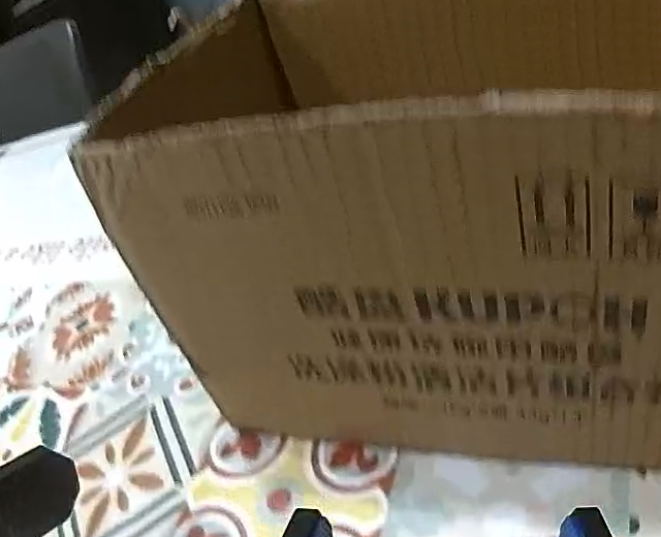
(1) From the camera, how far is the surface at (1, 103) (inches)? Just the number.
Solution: 33.4
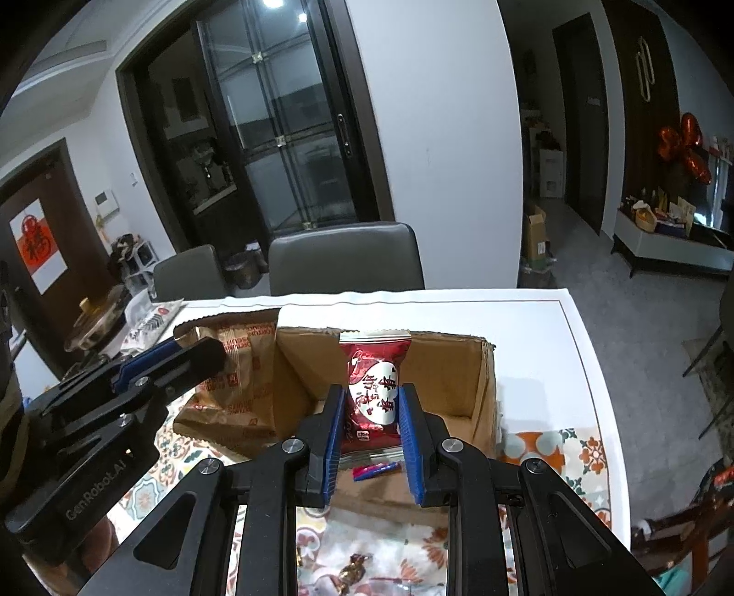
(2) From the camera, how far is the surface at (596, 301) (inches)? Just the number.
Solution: 52.8
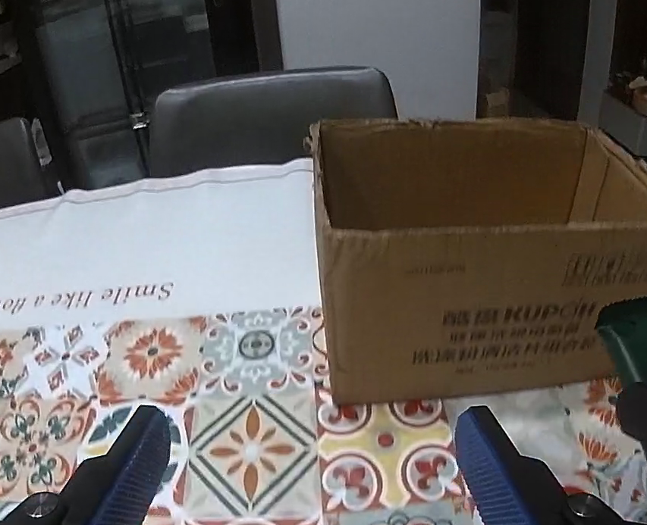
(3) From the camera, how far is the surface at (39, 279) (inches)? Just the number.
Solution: 18.6
